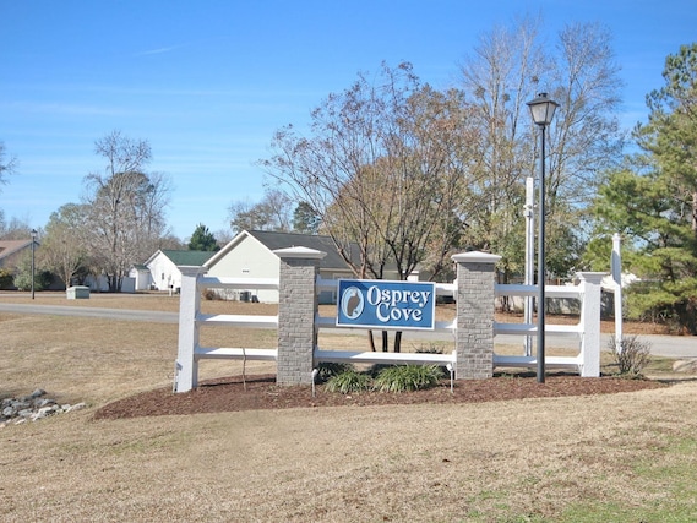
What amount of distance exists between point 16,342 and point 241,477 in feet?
51.3

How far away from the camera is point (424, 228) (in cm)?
1289

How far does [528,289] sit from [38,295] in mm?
45937

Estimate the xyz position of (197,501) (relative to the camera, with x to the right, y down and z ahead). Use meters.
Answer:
(-1.11, 1.77, 5.21)

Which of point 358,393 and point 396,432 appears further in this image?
point 358,393

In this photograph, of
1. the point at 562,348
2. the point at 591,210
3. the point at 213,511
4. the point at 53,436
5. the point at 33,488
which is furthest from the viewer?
the point at 591,210

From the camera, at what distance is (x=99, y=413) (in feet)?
30.8

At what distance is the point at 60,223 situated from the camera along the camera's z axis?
6910cm

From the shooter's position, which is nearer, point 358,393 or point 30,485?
point 30,485

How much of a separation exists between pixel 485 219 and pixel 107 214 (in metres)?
39.9

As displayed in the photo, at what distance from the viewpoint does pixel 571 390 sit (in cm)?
911

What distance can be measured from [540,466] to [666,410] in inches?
96.3

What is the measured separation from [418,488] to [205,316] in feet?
19.8

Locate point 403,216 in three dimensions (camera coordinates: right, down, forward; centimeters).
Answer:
(98, -81, 1259)

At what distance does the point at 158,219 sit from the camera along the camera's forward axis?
72047 millimetres

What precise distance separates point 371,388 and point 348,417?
144cm

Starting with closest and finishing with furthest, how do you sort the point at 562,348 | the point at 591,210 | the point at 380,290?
the point at 380,290
the point at 562,348
the point at 591,210

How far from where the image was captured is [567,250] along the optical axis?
3504cm

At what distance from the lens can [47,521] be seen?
16.4 ft

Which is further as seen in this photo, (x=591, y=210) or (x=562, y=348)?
(x=591, y=210)

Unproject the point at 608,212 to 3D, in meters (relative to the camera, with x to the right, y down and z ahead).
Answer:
(9.98, -1.88, 27.13)

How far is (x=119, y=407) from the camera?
9.52 metres

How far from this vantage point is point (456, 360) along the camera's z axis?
32.5 feet
